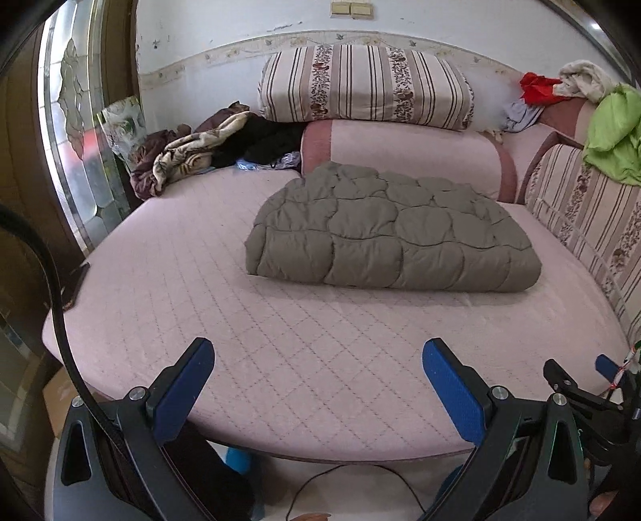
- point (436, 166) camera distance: 69.8 centimeters.
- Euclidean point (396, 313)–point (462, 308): 11.4 centimeters.
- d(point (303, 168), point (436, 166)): 45.2 centimeters.
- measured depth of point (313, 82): 65.1 centimeters.
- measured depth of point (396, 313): 33.7 centimeters.
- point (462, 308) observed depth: 33.6 centimeters.
